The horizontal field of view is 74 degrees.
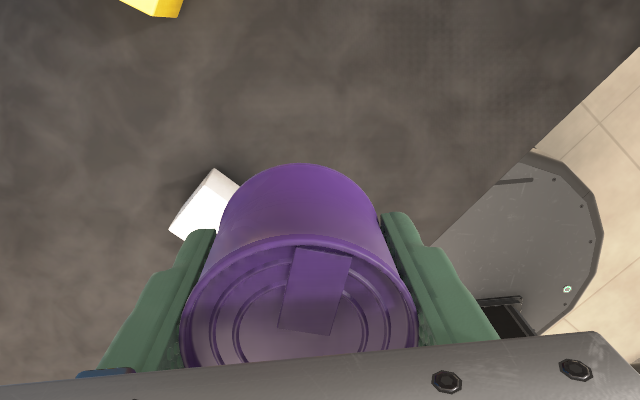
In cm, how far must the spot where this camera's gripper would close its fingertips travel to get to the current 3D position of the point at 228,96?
21.6

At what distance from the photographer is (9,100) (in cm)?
33.4

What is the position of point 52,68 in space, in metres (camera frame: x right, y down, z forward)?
(-0.207, -0.102, 0.327)

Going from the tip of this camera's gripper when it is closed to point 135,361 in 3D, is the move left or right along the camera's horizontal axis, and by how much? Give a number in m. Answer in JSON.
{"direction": "left", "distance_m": 0.034}

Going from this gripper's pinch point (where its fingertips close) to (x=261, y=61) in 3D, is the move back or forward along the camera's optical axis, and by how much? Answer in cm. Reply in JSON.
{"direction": "forward", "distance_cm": 17.0}

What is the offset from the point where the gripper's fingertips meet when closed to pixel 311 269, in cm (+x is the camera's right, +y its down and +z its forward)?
(0.5, 0.0, -6.2)

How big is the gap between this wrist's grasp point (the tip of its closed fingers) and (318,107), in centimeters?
20.8

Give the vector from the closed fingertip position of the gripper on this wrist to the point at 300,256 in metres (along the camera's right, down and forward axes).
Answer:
(0.003, -0.003, -0.063)

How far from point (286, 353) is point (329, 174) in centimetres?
6.2

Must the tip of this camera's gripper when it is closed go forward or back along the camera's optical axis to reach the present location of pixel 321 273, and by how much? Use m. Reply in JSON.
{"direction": "back", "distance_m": 0.061}

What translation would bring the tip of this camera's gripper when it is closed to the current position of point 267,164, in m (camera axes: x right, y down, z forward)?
(-0.038, -0.047, 0.202)

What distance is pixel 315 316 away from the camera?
106 mm

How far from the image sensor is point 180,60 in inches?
12.97

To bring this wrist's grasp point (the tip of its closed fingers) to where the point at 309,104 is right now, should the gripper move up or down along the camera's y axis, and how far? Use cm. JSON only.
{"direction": "up", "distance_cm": 9.5}

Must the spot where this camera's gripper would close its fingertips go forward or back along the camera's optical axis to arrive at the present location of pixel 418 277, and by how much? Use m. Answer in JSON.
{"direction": "back", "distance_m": 0.045}

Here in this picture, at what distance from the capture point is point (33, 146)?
1.144ft

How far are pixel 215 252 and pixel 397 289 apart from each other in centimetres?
4.9

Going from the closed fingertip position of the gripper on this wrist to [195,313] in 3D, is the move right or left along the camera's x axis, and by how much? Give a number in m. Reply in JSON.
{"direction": "left", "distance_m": 0.024}

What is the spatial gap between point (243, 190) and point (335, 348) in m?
0.063

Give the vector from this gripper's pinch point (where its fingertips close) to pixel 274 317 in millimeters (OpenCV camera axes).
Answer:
(-4, 14, -54)
